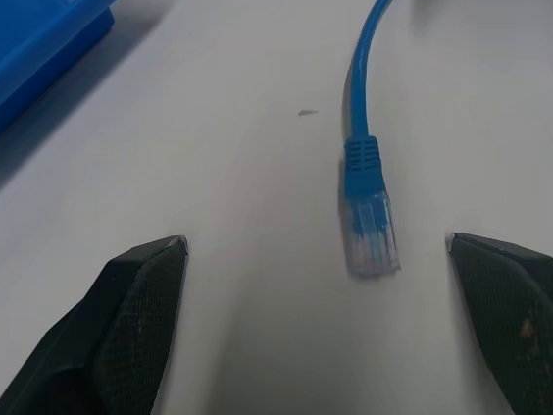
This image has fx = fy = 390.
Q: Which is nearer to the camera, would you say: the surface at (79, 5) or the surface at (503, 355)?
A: the surface at (503, 355)
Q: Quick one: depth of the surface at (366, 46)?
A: 14 cm
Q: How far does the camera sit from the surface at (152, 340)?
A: 8 cm
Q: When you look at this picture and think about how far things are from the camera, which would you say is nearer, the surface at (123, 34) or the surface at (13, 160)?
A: the surface at (13, 160)
